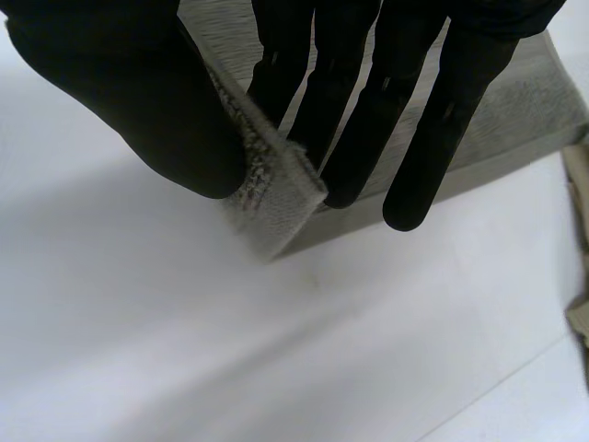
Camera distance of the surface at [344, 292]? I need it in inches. Approx. 8.9 inches.
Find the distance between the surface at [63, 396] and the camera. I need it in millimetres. Approx. 174 millimetres.
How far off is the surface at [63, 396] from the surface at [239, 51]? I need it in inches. Approx. 8.1 inches.
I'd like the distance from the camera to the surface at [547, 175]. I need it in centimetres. Approx. 29.2 centimetres.
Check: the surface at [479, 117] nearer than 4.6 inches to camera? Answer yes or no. No.
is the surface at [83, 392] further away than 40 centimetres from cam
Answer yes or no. No.
